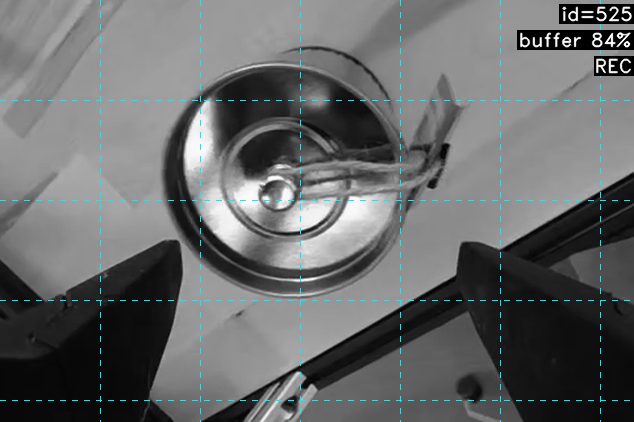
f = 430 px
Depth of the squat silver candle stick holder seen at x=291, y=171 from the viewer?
About 12.7 cm from the camera.

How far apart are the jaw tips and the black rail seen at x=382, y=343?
About 16.9 cm from the black rail seen at x=382, y=343.

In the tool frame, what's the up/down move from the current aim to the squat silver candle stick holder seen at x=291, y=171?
Around 1.7 cm up, I think.

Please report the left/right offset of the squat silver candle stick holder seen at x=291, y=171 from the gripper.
About 0.7 cm left.

